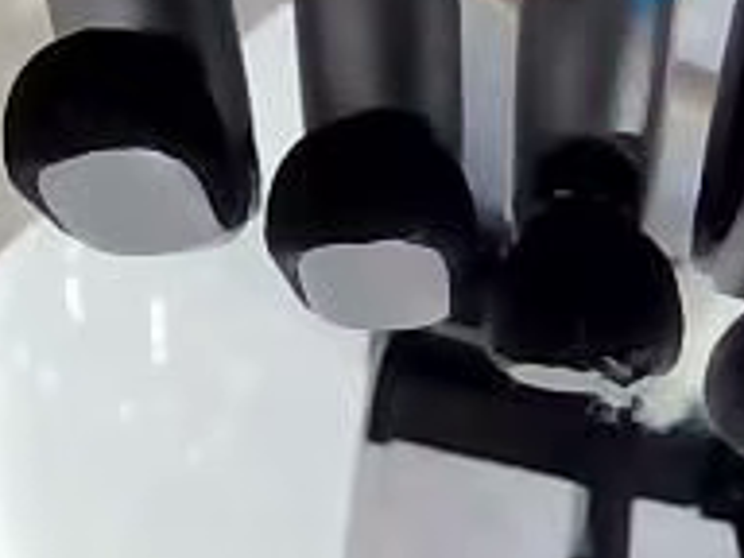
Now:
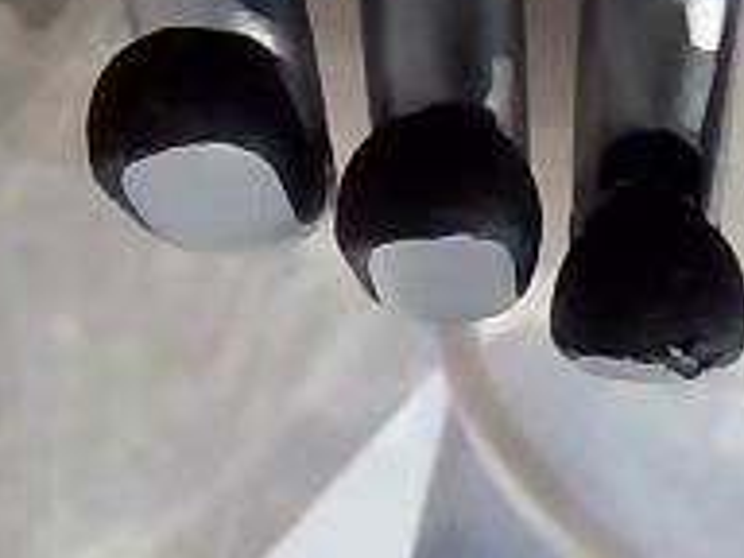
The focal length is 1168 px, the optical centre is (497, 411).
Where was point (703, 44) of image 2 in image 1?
moved
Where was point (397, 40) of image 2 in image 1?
moved
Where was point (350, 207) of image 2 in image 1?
on the gripper
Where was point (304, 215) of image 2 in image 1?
on the gripper
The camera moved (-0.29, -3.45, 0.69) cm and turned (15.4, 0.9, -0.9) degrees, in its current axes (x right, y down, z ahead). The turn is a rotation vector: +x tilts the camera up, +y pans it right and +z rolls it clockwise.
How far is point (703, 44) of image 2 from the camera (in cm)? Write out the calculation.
Match in image 1: it moved, so can't triangulate
Depth ≈ 10.0 cm
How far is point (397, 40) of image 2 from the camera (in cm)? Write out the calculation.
Match in image 1: it moved, so can't triangulate
Depth ≈ 9.8 cm
